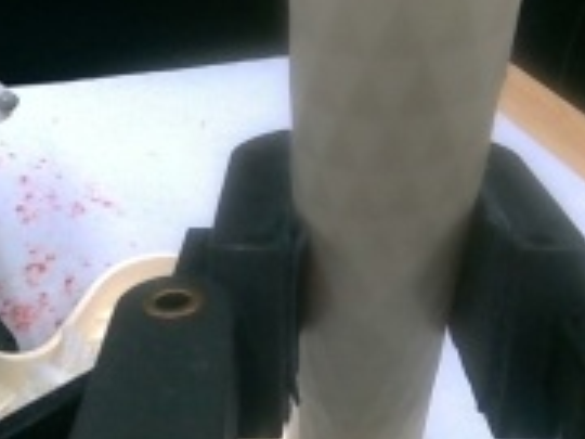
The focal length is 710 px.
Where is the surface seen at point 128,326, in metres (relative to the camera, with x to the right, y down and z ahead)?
(-0.016, 0.010, 0.069)

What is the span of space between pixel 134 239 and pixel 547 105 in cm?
34.4

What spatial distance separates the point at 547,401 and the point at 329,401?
0.035 m

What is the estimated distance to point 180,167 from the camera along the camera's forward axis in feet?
1.263

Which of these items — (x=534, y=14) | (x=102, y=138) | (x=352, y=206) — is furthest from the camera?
(x=534, y=14)

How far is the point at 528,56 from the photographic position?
1.422m

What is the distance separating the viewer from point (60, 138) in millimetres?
393

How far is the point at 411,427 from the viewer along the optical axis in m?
0.117

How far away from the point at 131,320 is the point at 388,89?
1.34 inches

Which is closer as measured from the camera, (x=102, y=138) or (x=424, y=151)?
(x=424, y=151)

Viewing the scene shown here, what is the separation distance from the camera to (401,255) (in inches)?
3.31

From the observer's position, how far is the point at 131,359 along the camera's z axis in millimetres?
65

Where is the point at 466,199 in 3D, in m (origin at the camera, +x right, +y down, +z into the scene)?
(0.021, -0.002, 0.083)

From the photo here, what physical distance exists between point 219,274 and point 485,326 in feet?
0.104

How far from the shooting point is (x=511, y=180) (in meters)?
0.090

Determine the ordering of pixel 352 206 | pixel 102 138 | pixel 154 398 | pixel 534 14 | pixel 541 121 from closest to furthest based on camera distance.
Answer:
pixel 154 398
pixel 352 206
pixel 102 138
pixel 541 121
pixel 534 14

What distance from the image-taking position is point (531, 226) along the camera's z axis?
79 mm

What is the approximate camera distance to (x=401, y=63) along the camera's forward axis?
68mm

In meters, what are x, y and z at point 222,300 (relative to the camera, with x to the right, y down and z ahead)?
(-0.007, 0.008, 0.073)

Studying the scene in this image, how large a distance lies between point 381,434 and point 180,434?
2.47 inches

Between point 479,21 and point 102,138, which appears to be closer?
point 479,21
